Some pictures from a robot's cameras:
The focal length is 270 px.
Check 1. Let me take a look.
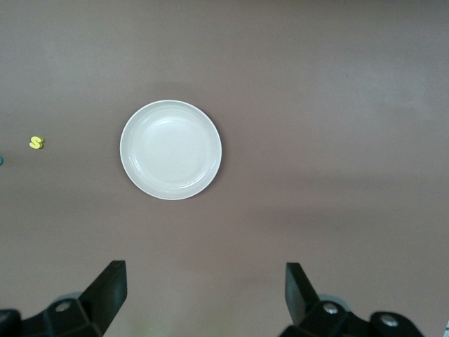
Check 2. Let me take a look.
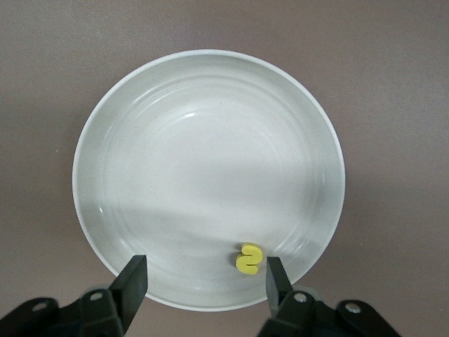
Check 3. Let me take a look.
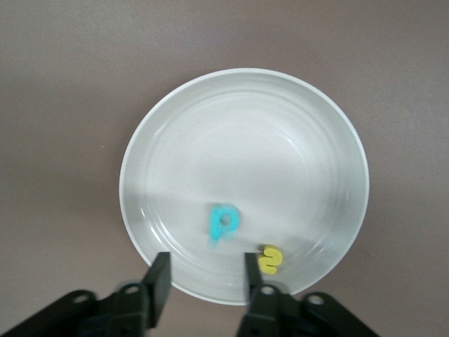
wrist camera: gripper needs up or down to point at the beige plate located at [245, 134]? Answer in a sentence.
Pointing the TCP at the beige plate located at [245, 134] means moving it in the image up.
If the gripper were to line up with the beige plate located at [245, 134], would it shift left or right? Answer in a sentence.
Measured against the claw, the beige plate located at [245, 134] lies right.
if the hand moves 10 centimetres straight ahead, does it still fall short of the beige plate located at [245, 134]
no
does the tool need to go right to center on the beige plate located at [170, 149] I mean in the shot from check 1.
no
